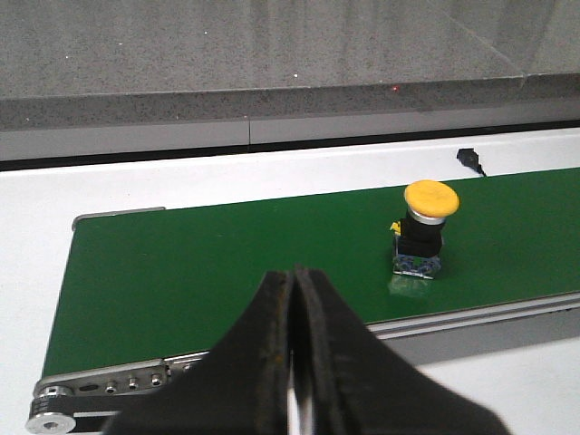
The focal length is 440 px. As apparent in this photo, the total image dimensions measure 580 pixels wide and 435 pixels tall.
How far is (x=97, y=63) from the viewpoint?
1.873 feet

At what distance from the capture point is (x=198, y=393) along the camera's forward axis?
0.06 m

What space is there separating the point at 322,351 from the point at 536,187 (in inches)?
17.70

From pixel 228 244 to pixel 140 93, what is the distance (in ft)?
0.80

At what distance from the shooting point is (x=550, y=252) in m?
0.39

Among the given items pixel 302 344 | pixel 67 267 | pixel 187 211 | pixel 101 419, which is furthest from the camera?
pixel 187 211

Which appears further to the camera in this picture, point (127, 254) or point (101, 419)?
point (127, 254)

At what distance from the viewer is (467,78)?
1.915ft

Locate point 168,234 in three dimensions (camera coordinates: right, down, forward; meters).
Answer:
(-0.107, 0.032, 0.388)

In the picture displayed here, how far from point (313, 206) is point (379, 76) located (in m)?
0.25

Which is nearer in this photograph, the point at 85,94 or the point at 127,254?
the point at 127,254

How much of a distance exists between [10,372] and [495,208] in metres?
0.44

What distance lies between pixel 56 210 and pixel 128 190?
0.257 ft

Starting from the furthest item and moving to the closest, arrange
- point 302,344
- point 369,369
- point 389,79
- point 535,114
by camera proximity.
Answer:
point 535,114 → point 389,79 → point 302,344 → point 369,369

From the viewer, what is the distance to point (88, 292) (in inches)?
13.30

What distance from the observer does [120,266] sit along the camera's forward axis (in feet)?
1.17

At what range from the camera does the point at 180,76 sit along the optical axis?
21.92 inches

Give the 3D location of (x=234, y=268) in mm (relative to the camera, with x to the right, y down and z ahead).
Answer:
(-46, 58, 361)

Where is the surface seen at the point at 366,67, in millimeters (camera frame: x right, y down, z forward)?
(102, -174, 598)

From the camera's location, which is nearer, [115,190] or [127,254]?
[127,254]

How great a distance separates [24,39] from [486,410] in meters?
0.73

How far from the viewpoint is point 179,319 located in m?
0.32

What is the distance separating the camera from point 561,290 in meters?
0.35
